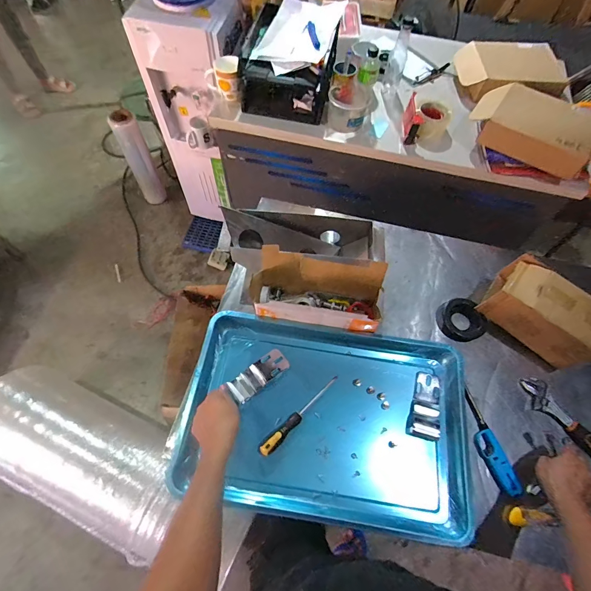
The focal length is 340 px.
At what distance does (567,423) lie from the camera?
0.77 meters

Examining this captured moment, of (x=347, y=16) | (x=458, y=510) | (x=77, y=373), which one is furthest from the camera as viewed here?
(x=77, y=373)

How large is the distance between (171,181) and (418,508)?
6.215 ft

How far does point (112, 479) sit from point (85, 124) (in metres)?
2.08

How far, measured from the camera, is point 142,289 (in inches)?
66.61

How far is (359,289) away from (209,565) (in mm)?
592

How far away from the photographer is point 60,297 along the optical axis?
167.2 cm

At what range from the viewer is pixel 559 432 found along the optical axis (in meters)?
0.76

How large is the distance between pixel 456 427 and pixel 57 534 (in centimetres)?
139.7

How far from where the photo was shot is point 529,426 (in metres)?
0.77

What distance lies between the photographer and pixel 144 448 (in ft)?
3.68

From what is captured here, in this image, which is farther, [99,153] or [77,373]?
[99,153]

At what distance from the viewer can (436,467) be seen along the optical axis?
27.94 inches

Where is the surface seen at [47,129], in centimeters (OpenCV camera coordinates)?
(-154.8, -103.4, 211.1)

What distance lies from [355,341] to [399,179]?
537 millimetres

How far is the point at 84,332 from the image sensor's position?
160.8 centimetres

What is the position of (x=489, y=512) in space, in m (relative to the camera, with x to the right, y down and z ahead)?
(0.390, 0.436, 0.679)

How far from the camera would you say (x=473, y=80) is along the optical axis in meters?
1.02

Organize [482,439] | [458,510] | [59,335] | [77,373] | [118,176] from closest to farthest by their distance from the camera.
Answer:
[458,510] < [482,439] < [77,373] < [59,335] < [118,176]

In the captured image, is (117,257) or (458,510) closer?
(458,510)

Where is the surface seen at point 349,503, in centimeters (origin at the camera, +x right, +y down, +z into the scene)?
(10.7, 41.5, 67.5)

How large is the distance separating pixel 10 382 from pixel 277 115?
1.30m

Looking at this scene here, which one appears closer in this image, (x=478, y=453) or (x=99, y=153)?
(x=478, y=453)
